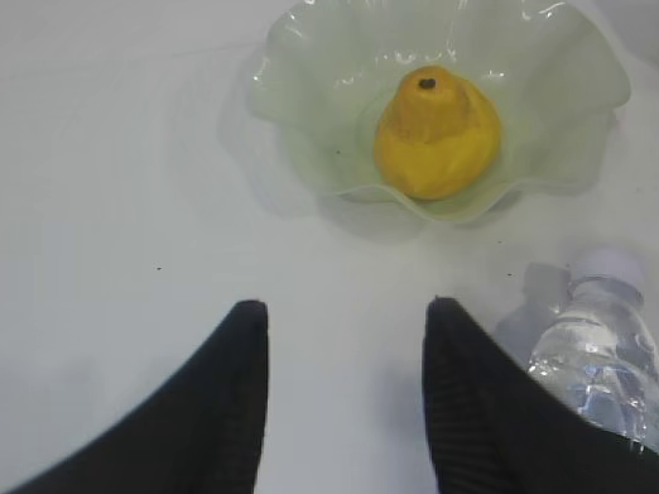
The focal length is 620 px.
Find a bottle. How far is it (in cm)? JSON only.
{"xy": [599, 360], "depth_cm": 25.9}
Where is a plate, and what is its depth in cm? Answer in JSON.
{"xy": [309, 25], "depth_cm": 41.4}
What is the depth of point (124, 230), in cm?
37.7
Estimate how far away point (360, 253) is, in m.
0.358
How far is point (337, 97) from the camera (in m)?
0.427
